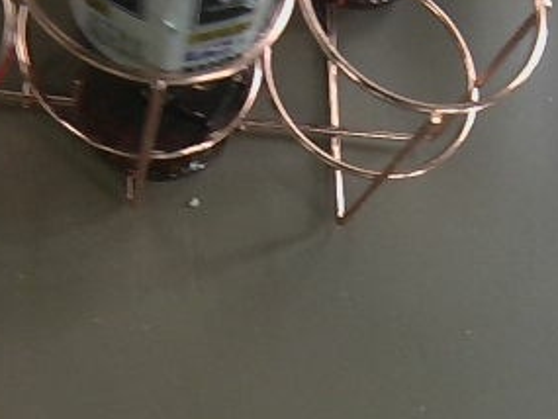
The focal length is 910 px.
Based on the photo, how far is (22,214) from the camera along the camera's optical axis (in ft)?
1.217

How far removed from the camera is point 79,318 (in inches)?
14.27

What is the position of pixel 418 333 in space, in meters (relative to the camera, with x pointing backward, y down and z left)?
(-0.392, 0.054, -0.061)

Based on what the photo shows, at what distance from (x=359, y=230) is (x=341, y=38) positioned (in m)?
0.093

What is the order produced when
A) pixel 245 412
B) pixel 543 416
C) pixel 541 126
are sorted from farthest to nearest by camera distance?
pixel 541 126, pixel 543 416, pixel 245 412

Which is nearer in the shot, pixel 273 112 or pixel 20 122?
pixel 20 122

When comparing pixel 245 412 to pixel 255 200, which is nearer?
pixel 245 412

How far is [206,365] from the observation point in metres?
0.368

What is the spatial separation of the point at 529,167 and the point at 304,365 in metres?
0.148

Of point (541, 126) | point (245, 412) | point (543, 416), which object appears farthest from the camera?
point (541, 126)

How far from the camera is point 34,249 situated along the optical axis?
367mm

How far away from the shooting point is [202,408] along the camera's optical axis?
0.361 metres

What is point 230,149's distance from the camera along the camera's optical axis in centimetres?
40.1

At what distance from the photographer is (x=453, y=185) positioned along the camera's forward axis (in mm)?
419

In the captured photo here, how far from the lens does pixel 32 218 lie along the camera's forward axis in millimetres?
371

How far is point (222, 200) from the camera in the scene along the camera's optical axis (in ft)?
1.286

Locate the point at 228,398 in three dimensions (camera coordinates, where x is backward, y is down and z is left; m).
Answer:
(-0.365, 0.076, 0.021)

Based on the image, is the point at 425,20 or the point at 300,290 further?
the point at 425,20

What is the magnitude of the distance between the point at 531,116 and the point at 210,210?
16.5 centimetres

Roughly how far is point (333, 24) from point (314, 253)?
0.367 ft

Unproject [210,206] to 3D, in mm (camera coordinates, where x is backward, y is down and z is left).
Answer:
(-390, -1, 29)

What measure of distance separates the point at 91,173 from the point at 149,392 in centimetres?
9.4

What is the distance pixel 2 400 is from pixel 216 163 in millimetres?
131
